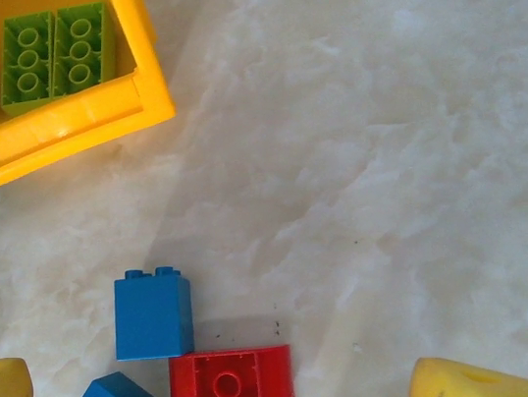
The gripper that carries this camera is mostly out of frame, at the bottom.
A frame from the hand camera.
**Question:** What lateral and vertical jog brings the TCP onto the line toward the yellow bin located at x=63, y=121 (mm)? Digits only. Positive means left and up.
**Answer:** (+83, +36)

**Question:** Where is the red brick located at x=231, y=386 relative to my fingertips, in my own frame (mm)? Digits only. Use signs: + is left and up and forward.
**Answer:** (-5, -74, +65)

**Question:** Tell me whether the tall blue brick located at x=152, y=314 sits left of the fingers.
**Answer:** Yes.

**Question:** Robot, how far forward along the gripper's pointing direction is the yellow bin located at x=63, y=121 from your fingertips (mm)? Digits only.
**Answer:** 142

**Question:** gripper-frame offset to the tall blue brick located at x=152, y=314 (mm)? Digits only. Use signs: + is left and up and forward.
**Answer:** (+32, -43, +80)

